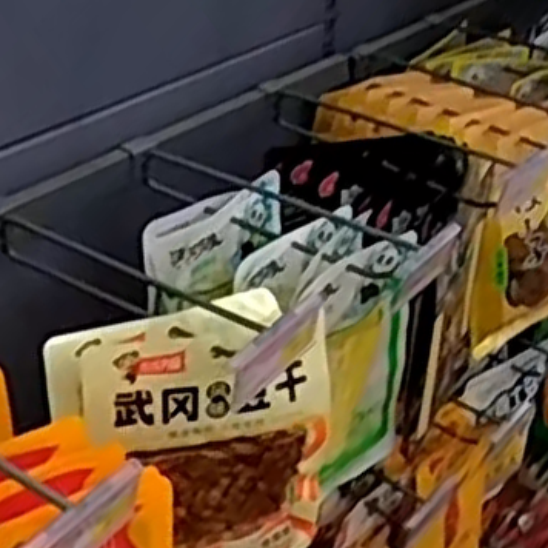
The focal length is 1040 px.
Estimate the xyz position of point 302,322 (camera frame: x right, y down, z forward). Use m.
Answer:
(0.018, 0.030, 0.657)

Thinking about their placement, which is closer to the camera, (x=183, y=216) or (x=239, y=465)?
(x=239, y=465)

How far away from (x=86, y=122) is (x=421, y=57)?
0.448m

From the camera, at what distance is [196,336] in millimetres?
698

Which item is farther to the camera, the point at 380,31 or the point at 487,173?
the point at 380,31

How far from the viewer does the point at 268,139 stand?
0.979 metres

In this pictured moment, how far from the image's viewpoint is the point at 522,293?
3.535 feet

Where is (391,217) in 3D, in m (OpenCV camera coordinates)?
(0.102, -0.048, 0.889)

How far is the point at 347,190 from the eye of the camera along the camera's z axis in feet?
3.053

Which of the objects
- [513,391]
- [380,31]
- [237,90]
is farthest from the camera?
[513,391]

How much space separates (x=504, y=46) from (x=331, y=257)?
44.8cm

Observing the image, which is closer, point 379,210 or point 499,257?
point 379,210

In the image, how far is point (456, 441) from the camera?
1.107 metres

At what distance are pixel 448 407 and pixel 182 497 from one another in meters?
0.430

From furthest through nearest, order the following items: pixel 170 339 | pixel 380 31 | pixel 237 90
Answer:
pixel 380 31, pixel 237 90, pixel 170 339

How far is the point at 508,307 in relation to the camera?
107.5 centimetres

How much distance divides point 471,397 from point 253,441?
532mm

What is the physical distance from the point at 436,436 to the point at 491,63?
0.413 m

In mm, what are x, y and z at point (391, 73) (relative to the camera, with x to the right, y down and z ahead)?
(124, -212, 1079)

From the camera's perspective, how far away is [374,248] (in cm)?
81.8

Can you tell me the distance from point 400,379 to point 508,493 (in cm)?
70.2

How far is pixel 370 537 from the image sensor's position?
3.519 feet

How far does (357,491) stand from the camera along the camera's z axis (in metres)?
1.039
